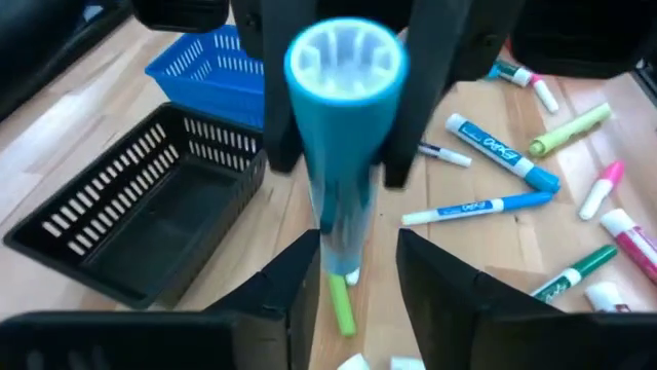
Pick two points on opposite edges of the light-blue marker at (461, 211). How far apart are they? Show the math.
Actual size ≈ 13.4 cm
Edges: (403, 221), (551, 196)
Apparent size = √((551 − 403)² + (221 − 196)²) = 150 px
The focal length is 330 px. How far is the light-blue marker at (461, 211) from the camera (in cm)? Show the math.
Distance = focal length × actual size / apparent size = 330 × 13.4 / 150 = 29.5 cm
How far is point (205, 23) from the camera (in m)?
0.133
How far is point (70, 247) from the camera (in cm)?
23.7
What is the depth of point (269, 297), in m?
0.063
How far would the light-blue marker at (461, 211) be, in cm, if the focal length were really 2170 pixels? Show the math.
Distance = focal length × actual size / apparent size = 2170 × 13.4 / 150 = 193.9 cm
